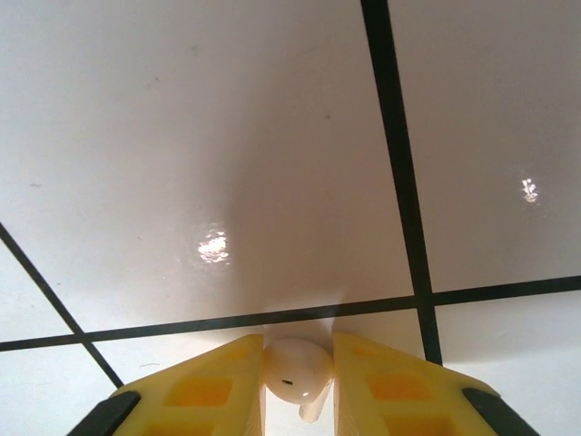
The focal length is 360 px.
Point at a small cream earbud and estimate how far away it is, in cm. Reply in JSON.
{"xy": [292, 369], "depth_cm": 8.7}
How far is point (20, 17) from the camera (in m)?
0.064
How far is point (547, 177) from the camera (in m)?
0.064
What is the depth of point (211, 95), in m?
0.066
